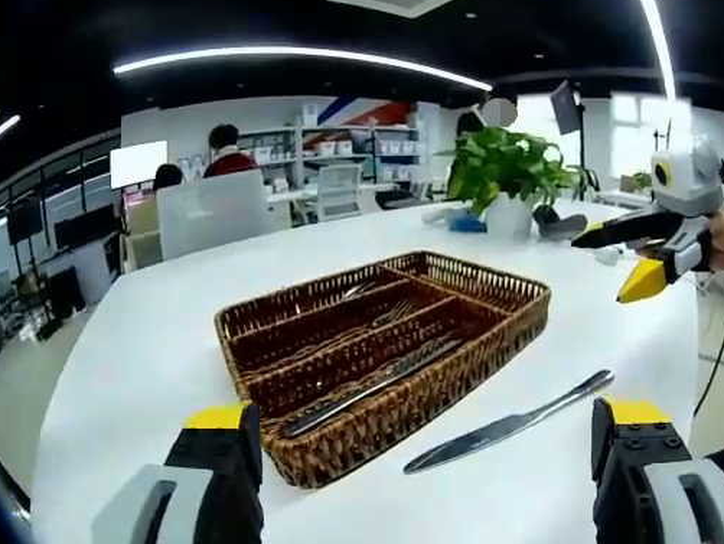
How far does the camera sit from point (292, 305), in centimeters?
41.1 cm

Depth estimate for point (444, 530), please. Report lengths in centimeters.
13.1 cm

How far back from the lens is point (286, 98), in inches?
165.1 in

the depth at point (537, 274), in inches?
19.3 in

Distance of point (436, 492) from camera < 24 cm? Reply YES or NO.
YES

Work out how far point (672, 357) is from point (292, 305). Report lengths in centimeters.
50.0 cm

